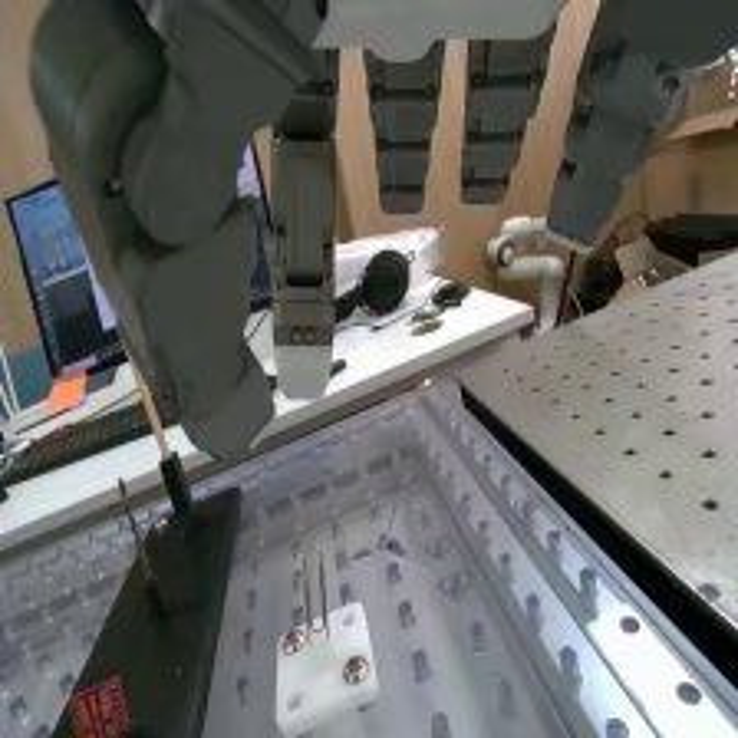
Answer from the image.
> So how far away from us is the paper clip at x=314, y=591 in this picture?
23.0 cm
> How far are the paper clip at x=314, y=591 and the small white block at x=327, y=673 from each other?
5.5 cm
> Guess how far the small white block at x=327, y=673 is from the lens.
17.7 cm
